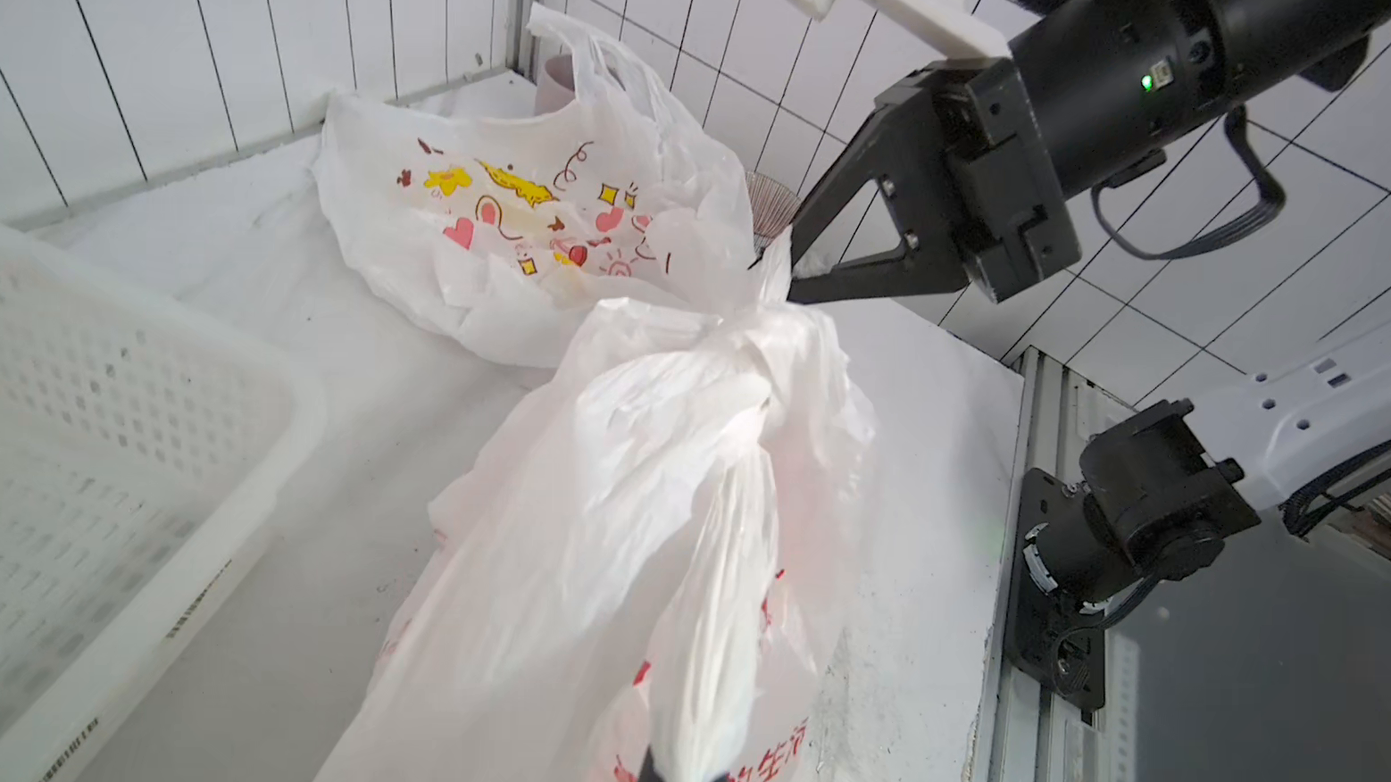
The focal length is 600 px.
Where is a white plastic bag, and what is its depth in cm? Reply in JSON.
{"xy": [498, 223], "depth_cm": 51.9}
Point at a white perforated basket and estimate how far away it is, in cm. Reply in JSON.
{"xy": [39, 450], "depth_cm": 32.1}
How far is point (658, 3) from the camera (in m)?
0.684
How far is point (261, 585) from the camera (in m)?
0.312
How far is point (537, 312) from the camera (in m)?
0.446
